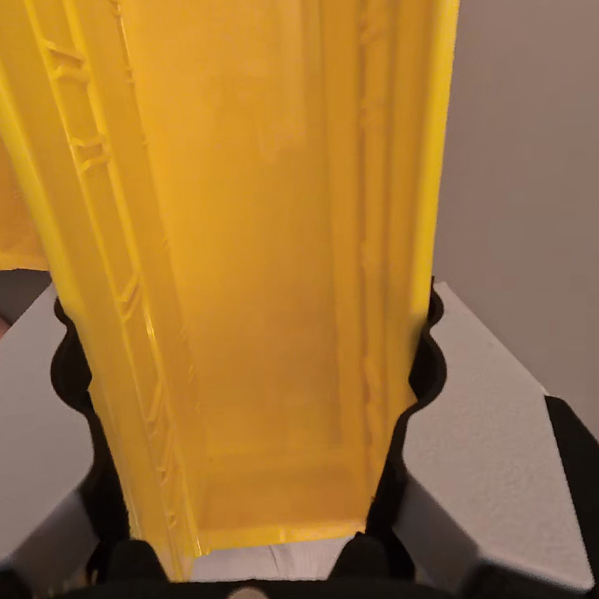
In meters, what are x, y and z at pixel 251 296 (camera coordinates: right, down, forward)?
(-0.025, -0.002, 0.217)

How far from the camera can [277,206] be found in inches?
7.85

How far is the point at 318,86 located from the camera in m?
0.178

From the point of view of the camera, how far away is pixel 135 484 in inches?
5.55

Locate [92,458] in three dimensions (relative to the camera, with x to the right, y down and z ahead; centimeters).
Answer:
(-3.4, 2.6, 6.9)

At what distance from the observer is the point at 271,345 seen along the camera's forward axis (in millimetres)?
230

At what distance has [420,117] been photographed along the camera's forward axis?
0.345 ft

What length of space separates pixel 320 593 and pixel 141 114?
17.5cm

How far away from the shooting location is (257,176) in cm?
19.2

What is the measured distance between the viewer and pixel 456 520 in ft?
0.215

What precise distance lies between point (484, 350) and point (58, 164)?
0.354ft

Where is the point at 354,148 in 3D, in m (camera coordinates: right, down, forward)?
(0.017, -0.052, 0.156)

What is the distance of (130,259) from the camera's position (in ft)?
0.484

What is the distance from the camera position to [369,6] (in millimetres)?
128
